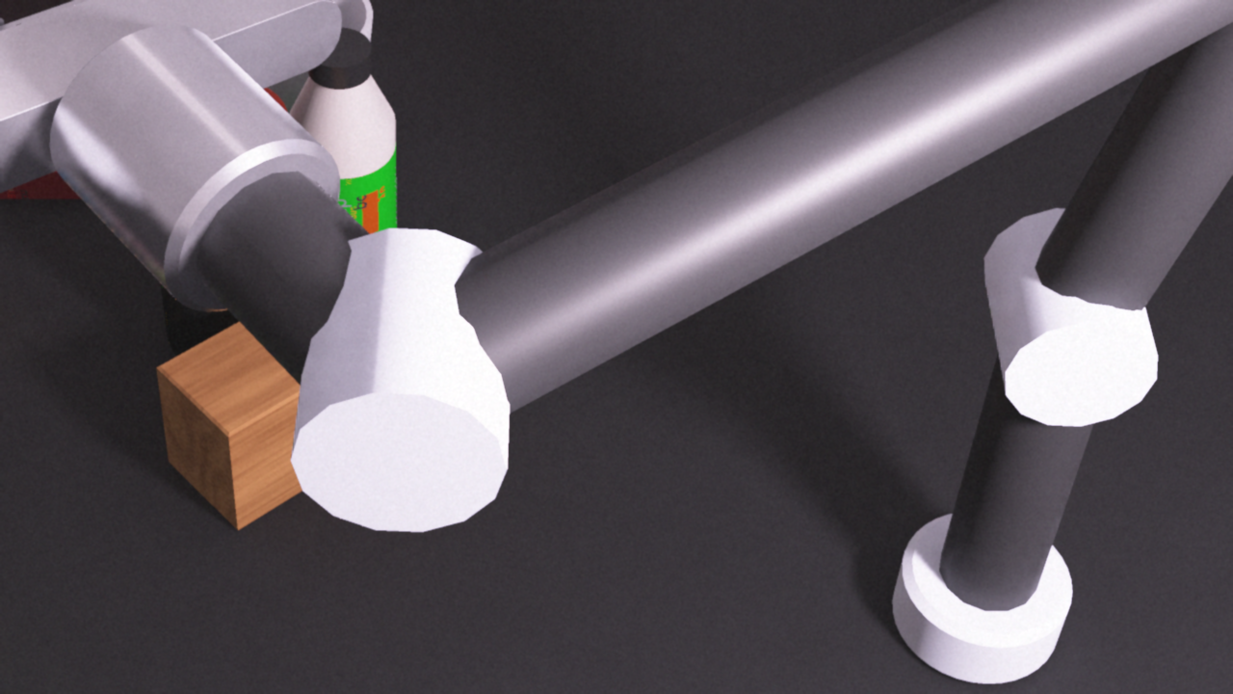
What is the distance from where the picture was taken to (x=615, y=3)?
4.146 ft

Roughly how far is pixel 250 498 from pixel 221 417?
2.00 inches

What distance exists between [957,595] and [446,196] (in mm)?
371

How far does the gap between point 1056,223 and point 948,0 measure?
49.8 cm

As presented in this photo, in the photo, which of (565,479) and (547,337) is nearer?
(547,337)

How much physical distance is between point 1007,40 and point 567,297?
0.155 m

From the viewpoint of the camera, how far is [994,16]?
62.8 centimetres

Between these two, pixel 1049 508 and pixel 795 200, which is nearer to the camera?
pixel 795 200

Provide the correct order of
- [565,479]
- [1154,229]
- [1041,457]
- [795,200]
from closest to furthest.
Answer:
[795,200], [1154,229], [1041,457], [565,479]

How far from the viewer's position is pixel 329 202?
60.9 cm

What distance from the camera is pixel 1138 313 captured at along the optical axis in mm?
795

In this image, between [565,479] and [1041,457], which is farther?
[565,479]

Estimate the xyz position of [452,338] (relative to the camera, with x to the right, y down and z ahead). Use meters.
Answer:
(-0.044, -0.002, 0.568)

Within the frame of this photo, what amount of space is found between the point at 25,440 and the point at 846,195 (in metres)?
0.528

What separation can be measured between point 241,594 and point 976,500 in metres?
0.326

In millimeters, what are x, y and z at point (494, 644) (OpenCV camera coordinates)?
(-54, 131, 936)

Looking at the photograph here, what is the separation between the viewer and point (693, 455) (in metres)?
1.020

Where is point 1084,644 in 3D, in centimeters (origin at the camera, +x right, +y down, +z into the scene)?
(21.1, 13.4, 95.7)

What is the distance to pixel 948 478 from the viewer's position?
1.021 m

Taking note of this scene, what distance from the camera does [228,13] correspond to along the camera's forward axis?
26.31 inches

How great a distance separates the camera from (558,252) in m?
0.586

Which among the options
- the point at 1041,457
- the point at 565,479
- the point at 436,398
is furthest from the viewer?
the point at 565,479

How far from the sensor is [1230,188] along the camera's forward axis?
1183 millimetres
